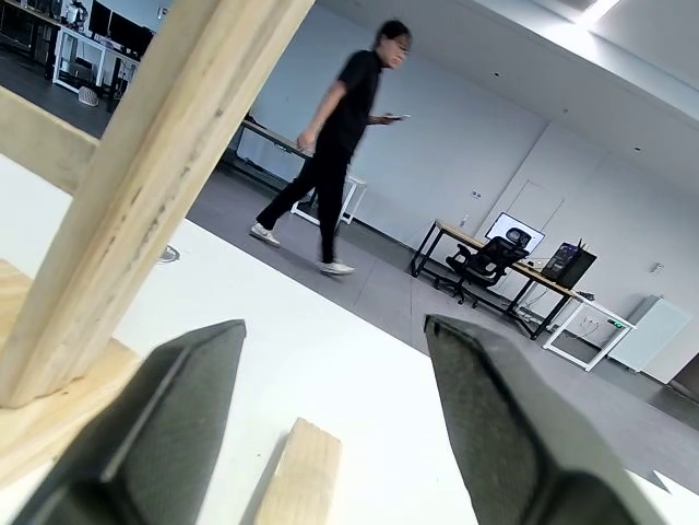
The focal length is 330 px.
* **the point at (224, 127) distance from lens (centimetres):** 13.5
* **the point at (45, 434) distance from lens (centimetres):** 15.6
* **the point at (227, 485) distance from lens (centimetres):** 19.3
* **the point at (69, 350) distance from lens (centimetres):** 15.1
